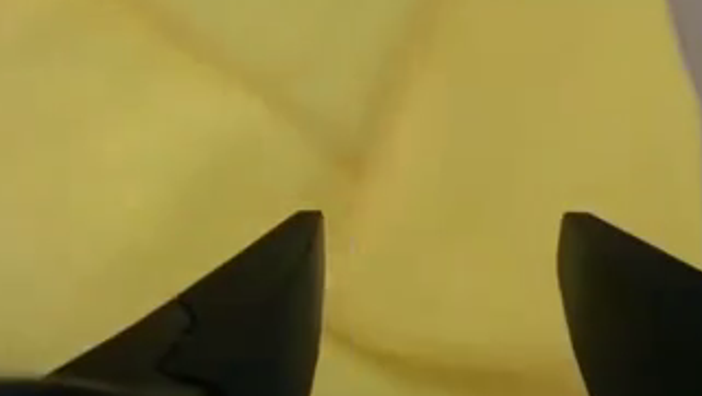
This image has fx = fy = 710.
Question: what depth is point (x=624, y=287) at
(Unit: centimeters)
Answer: about 8.4 cm

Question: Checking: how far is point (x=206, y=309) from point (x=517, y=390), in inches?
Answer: about 4.9 in

